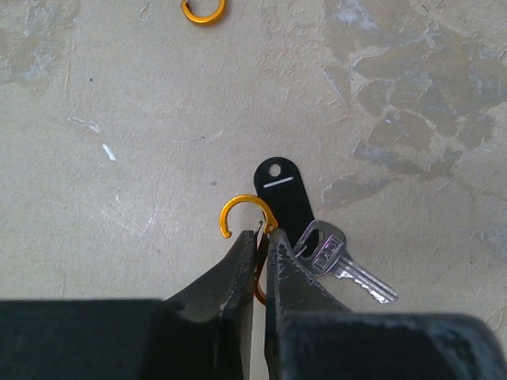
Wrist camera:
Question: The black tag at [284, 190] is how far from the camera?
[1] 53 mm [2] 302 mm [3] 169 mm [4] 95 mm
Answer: [3] 169 mm

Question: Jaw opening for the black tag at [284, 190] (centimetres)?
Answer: 1.9 cm

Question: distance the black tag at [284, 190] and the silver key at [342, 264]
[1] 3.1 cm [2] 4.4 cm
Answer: [2] 4.4 cm

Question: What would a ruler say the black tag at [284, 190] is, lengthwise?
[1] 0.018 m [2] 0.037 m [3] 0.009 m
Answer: [2] 0.037 m

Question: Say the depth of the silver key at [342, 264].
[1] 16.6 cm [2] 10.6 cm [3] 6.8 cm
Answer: [1] 16.6 cm

